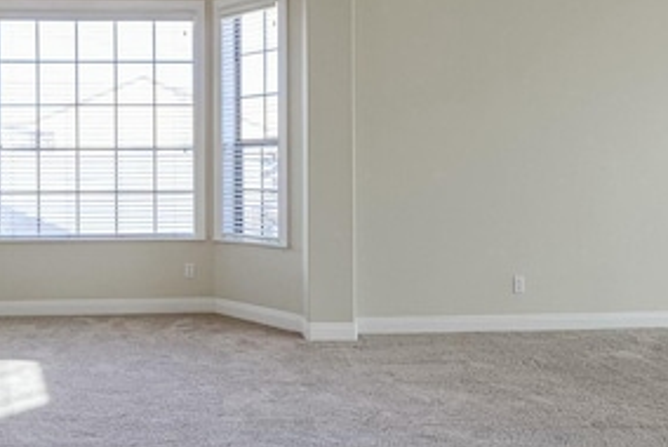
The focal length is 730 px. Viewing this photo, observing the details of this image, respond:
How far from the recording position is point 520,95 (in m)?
5.33

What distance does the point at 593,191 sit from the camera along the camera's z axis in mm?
5448

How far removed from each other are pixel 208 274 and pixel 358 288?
47.9 inches

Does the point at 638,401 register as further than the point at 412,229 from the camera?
No

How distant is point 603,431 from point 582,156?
256cm

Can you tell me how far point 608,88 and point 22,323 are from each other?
4538mm

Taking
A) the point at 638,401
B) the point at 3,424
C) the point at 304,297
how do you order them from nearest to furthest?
the point at 3,424, the point at 638,401, the point at 304,297

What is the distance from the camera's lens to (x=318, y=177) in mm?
4845

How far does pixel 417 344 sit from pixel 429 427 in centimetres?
155

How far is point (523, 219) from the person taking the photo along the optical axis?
5383 millimetres

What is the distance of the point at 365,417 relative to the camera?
3431mm

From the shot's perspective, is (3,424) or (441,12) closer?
(3,424)

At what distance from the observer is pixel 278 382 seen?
3.94 meters

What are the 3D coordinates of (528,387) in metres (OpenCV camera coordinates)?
(1.00, 0.85, 4.01)

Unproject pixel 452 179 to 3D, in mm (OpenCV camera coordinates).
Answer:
(821, -319, 5276)

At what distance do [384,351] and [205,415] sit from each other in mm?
1585

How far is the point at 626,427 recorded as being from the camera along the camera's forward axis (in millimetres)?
3434

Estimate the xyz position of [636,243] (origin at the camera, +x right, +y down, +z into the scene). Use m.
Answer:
(2.15, 0.13, 5.52)

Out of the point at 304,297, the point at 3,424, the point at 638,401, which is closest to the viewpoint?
the point at 3,424

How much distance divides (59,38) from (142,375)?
2.78 meters

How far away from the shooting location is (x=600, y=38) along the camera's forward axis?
5.40 meters

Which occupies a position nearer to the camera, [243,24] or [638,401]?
[638,401]

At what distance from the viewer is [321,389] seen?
151 inches
